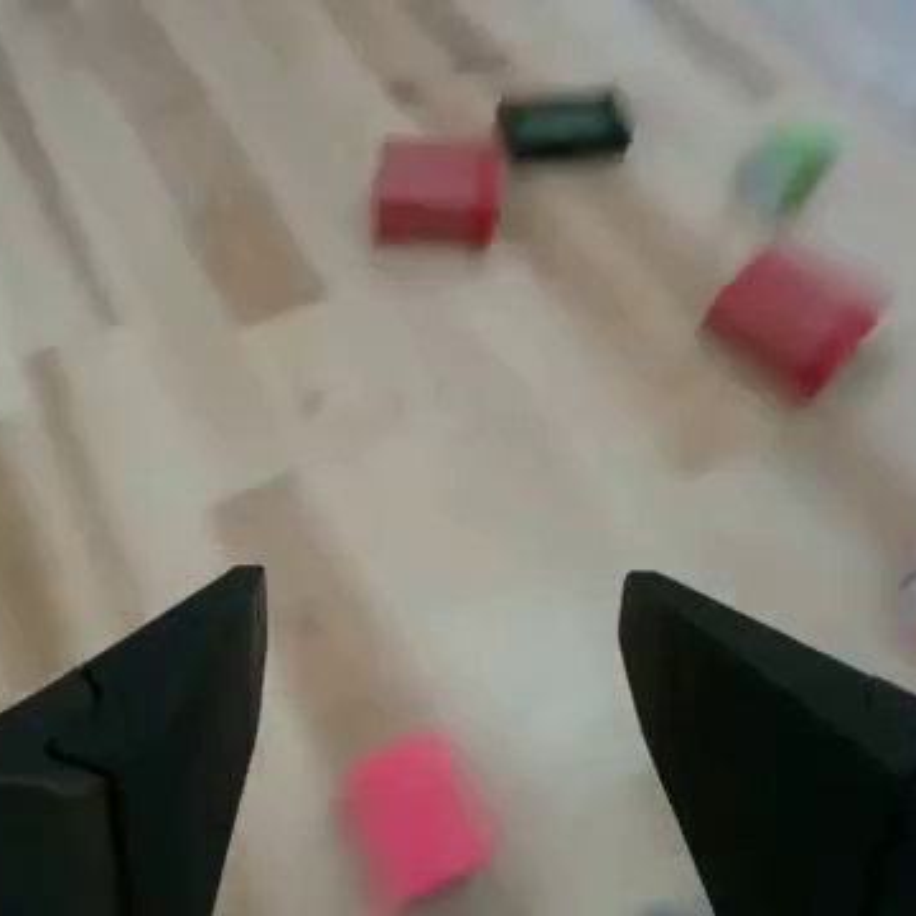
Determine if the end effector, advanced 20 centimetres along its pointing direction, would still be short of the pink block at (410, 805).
no
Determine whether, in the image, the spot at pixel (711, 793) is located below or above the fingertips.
In the image, the spot at pixel (711, 793) is below the fingertips.
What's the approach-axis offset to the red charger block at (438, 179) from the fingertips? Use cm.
29.5 centimetres from the fingertips.
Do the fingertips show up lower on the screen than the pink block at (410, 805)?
No.
